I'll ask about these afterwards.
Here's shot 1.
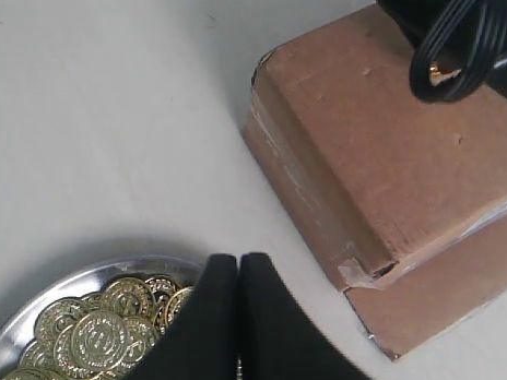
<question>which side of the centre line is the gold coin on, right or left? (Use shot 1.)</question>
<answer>left</answer>
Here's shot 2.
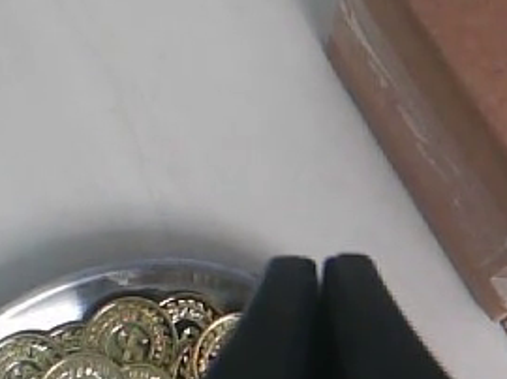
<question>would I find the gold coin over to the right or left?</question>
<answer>left</answer>
